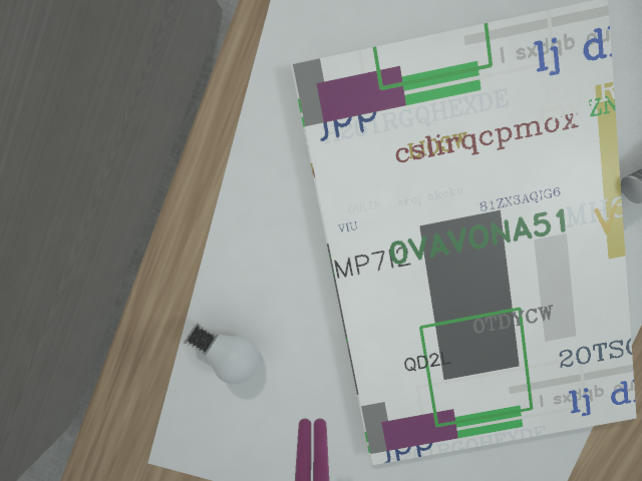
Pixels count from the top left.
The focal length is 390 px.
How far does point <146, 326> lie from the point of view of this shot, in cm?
23.5

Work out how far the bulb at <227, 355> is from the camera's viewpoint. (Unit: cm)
21.2

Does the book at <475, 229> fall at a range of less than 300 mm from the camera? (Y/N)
Y.

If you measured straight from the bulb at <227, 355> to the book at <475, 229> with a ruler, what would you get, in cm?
15.2

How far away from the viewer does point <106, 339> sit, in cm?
120.3

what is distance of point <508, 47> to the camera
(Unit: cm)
19.7

